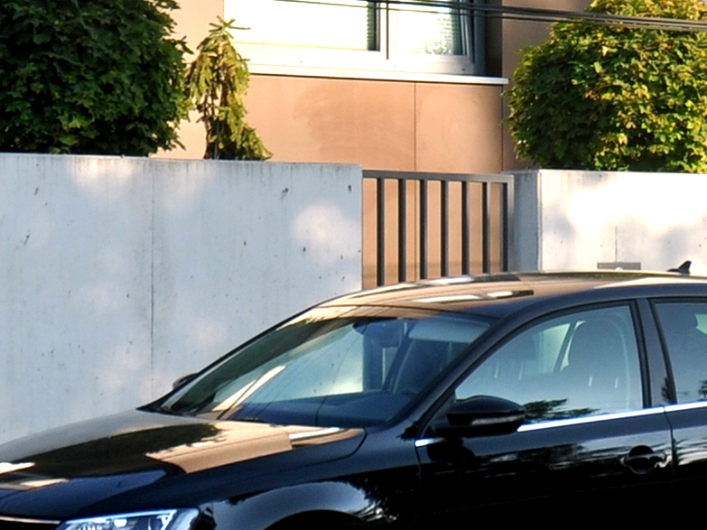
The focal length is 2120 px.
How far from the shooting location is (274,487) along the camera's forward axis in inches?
310

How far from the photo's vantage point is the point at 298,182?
12.6 meters

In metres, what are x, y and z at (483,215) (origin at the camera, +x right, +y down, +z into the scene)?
(0.83, -0.32, 13.56)

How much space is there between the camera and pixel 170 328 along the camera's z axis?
12.3 metres

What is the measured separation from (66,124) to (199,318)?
1.42 m

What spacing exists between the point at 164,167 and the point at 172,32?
5.20 m

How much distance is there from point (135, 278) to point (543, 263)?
2.80 metres

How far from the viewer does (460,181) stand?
529 inches

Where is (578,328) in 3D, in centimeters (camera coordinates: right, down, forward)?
(95, 27, 891)

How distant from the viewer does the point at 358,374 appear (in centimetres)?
886

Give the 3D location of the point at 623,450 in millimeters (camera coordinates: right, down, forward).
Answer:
(1111, 761, 8649)

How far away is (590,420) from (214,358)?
389 cm

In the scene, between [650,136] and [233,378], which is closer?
[233,378]

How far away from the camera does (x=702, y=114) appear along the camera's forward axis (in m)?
15.6

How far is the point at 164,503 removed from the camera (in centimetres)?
774

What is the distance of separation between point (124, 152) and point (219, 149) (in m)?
2.35

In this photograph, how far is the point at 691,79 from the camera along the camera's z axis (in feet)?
51.2

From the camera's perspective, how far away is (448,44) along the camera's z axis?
19.4 m

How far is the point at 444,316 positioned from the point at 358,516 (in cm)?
126
